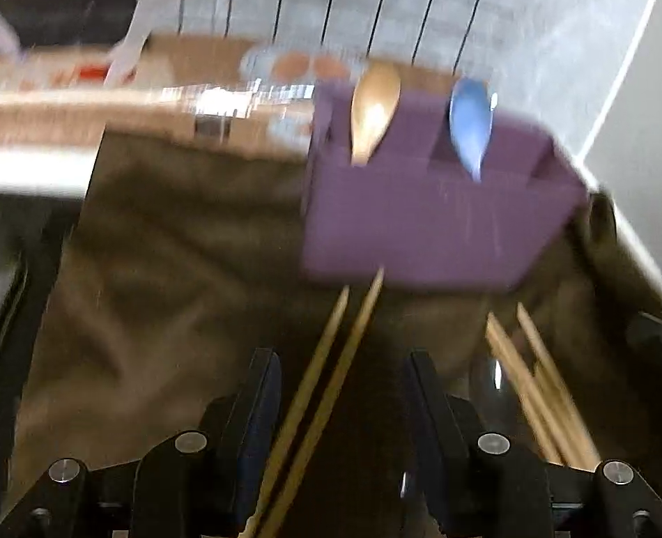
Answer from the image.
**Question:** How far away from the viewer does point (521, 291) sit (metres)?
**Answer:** 0.320

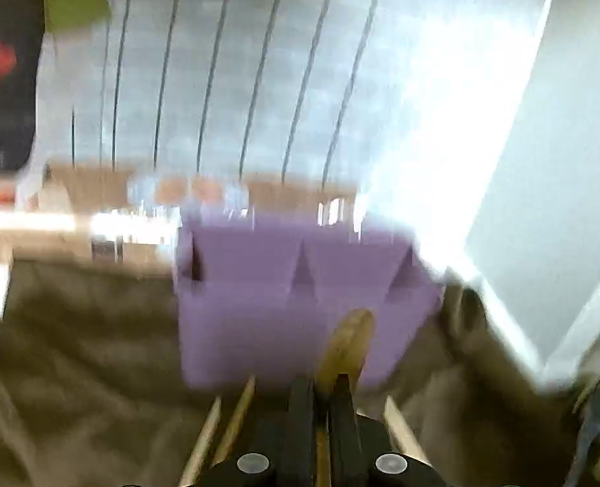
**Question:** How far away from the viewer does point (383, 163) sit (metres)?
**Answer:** 0.394

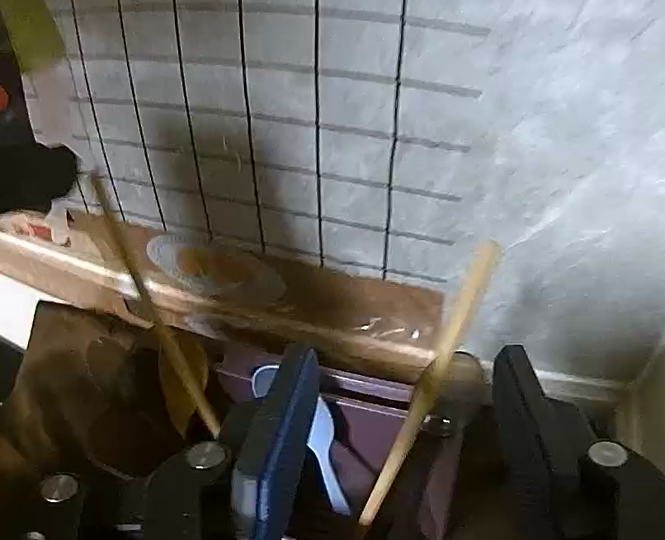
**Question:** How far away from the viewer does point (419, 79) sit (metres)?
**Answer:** 0.221

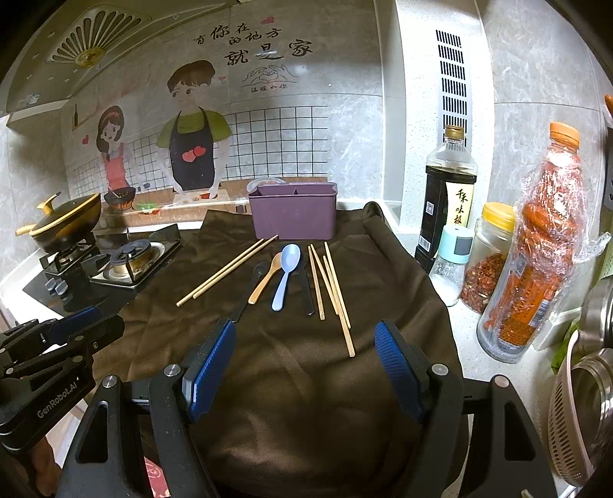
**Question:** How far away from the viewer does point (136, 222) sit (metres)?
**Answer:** 0.711

